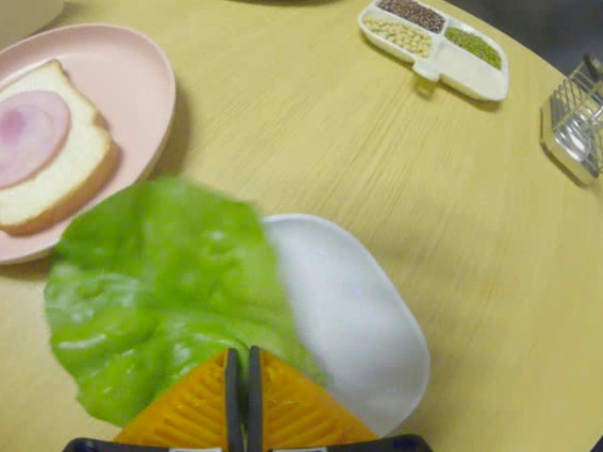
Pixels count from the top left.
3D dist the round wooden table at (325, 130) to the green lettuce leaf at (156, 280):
16 cm
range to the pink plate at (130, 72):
20 cm
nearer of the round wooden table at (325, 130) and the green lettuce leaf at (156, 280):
the green lettuce leaf
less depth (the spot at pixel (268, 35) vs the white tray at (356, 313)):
the white tray at (356, 313)
